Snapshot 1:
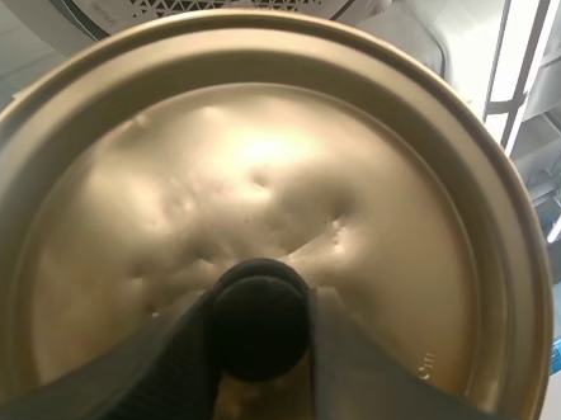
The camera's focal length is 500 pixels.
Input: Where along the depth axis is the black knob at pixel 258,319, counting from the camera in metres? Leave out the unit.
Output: 0.12
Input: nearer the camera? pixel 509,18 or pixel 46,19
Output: pixel 46,19
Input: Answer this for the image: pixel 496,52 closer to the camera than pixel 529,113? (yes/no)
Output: yes
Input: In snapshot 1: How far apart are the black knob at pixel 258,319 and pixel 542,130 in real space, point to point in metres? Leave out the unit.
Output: 4.85
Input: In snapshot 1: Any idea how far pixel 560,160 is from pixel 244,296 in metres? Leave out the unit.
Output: 5.39
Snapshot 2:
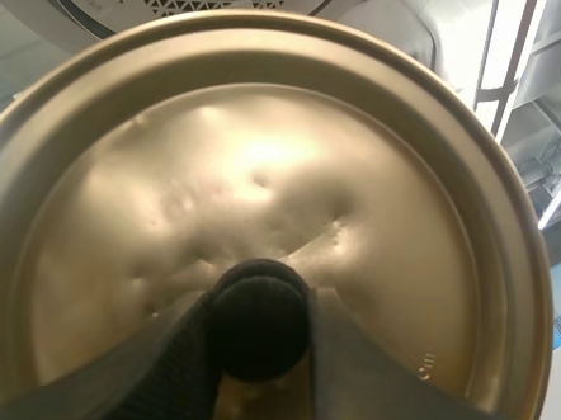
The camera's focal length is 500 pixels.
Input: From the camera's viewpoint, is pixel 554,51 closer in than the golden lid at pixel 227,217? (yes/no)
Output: no
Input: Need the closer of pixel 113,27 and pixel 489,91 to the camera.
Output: pixel 113,27
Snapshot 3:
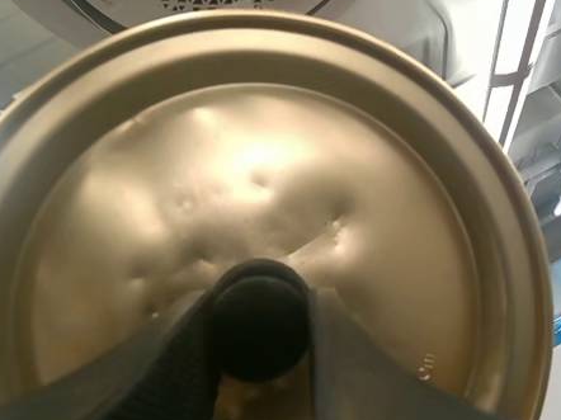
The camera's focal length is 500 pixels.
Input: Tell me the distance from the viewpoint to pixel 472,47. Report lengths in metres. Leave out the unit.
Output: 2.45
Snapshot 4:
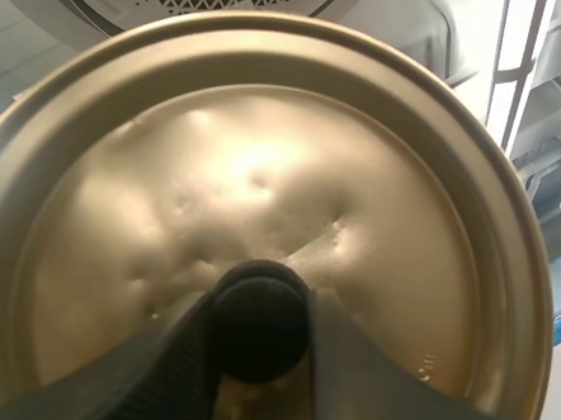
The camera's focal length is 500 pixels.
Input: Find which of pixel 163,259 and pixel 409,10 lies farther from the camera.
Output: pixel 409,10
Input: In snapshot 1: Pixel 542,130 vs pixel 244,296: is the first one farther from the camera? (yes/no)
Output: yes
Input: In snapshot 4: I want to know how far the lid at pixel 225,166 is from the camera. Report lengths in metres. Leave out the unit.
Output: 0.15
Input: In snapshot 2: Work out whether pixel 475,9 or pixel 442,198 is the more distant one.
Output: pixel 475,9
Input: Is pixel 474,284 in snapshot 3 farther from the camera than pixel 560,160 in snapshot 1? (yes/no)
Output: no
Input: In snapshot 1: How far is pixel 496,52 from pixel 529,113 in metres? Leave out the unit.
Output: 1.40
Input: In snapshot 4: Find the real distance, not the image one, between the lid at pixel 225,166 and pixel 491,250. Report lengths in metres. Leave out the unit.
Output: 0.08
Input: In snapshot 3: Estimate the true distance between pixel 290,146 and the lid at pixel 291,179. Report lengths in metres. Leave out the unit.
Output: 0.01
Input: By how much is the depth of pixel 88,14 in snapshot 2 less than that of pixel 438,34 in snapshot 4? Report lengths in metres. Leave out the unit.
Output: 1.44
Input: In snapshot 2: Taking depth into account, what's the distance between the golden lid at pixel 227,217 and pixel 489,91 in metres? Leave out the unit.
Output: 2.77
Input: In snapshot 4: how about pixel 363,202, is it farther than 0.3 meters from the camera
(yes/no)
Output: no
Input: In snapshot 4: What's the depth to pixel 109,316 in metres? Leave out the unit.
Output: 0.14
